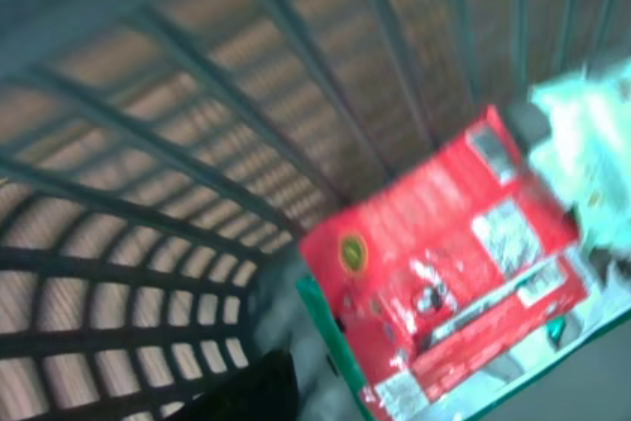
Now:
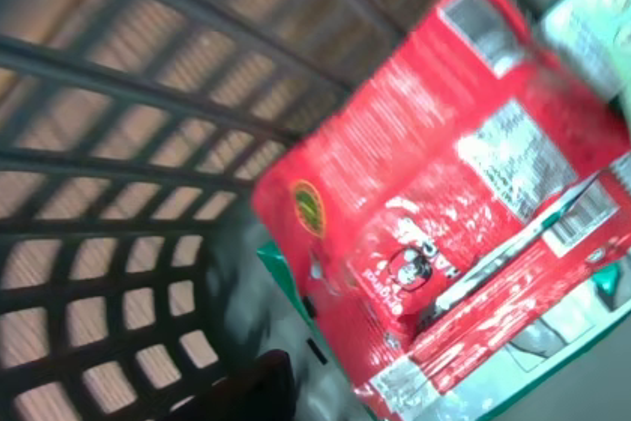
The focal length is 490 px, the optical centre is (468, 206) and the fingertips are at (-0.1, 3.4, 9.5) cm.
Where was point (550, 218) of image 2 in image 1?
[522, 281]
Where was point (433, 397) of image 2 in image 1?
[423, 405]
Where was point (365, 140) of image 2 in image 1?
[407, 211]
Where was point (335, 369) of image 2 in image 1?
[343, 382]
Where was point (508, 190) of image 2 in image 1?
[500, 257]
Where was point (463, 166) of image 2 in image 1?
[473, 237]
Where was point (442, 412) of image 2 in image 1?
[427, 419]
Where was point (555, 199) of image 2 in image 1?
[527, 268]
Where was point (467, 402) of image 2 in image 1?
[446, 413]
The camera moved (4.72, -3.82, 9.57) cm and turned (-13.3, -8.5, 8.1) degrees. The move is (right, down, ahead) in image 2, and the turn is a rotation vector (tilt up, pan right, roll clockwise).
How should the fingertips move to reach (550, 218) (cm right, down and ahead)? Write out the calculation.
Match in image 1: (522, 281)
Lens distortion: small
Corrected for the turn = (522, 281) rotated by (13.3, 8.5, -8.1) degrees = (599, 153)
Disparity in y = 153 - 218 = -65 px
Pixels from centre = 153 - 206 = -53 px
Depth = (focal length * move down - pixels from centre * move ahead) / disparity = (490 * (-3.82) - (-53) * 9.57) / (-65) = (-1871.8 - (-507.21)) / (-65) = -1364.59 / (-65) = 21.0 cm
Right of the camera = (x - centre x) * depth / focal length = (550 - 468) * 21.0 / 490 = 3.5 cm
Down from the camera = (y - centre y) * depth / focal length = (218 - 206) * 21.0 / 490 = 0.5 cm
Offset = (right, down, depth) - fingertips = (3.5, 0.5, 21.0) - (-0.1, 3.4, 9.5) = (3.6, -2.9, 11.5) cm
Between the fingers? no
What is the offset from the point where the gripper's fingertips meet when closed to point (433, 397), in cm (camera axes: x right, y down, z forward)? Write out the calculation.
Match in image 1: (423, 405)
Lens distortion: small
Corrected for the turn = (423, 405) rotated by (13.3, 8.5, -8.1) degrees = (515, 281)
Disparity in y = 281 - 397 = -116 px
Pixels from centre = 281 - 206 = 75 px
Depth = (focal length * move down - pixels from centre * move ahead) / disparity = (490 * (-3.82) - 75 * 9.57) / (-116) = (-1871.8 - 717.75) / (-116) = -2589.55 / (-116) = 22.3 cm
Right of the camera = (x - centre x) * depth / focal length = (433 - 468) * 22.3 / 490 = -1.6 cm
Down from the camera = (y - centre y) * depth / focal length = (397 - 206) * 22.3 / 490 = 8.7 cm
Offset = (right, down, depth) - fingertips = (-1.6, 8.7, 22.3) - (-0.1, 3.4, 9.5) = (-1.5, 5.3, 12.8) cm
Between the fingers? no
